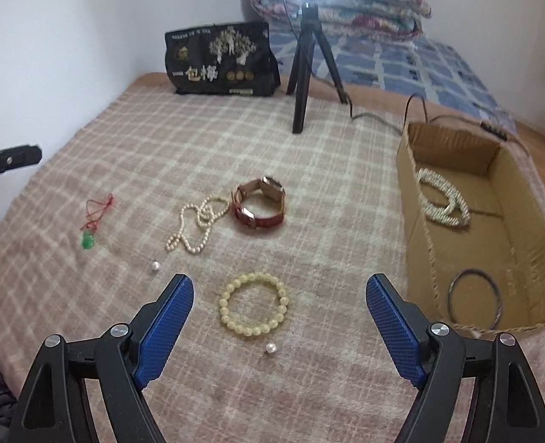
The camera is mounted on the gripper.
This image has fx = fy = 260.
### How far away from the viewer does the red-strapped watch located at <260, 203> sit? I need it in inches. Return JSON.
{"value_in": 11.4}

### Tell me how far it is between the spot at <470, 90> and the cardboard box located at <411, 238>. I need it in inches. Return JSON.
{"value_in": 28.0}

### Could you estimate how far the black tripod located at <306, 66> is from the camera? I need it in inches. Return JSON.
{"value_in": 12.9}

### Order the black printed bag located at <219, 59> and the cardboard box located at <411, 238> by distance to the camera: which is closest? Return JSON.
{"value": "cardboard box"}

### Of the spot at <416, 218> and the spot at <392, 150>, which lies nearer to the camera? Return JSON.
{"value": "spot at <416, 218>"}

### What distance is the spot at <333, 101> from the camera at? I need it in inches. Return JSON.
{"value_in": 16.8}

